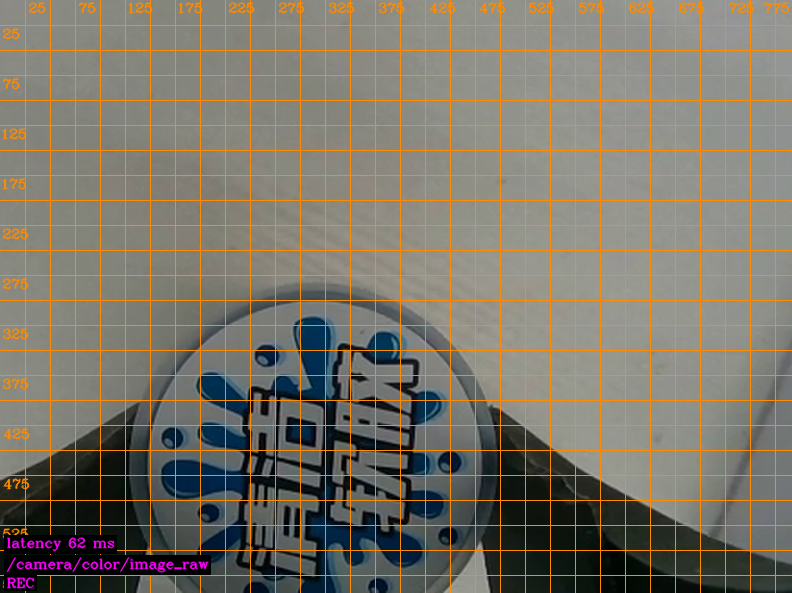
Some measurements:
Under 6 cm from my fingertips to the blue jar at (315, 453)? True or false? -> True.
